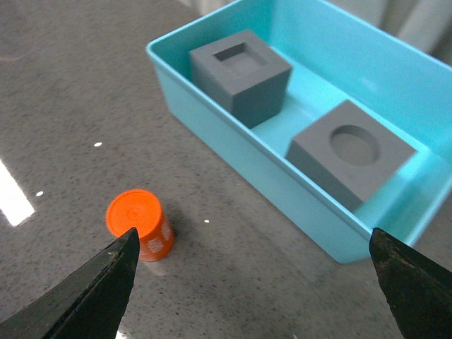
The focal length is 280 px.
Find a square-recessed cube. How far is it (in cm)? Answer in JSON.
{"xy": [236, 68], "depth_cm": 34.7}
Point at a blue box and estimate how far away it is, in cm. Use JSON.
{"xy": [342, 59], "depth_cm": 40.0}
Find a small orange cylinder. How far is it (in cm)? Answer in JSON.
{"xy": [137, 208], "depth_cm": 23.8}
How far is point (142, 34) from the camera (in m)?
0.494
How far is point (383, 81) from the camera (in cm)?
37.5
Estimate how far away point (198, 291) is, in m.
0.278
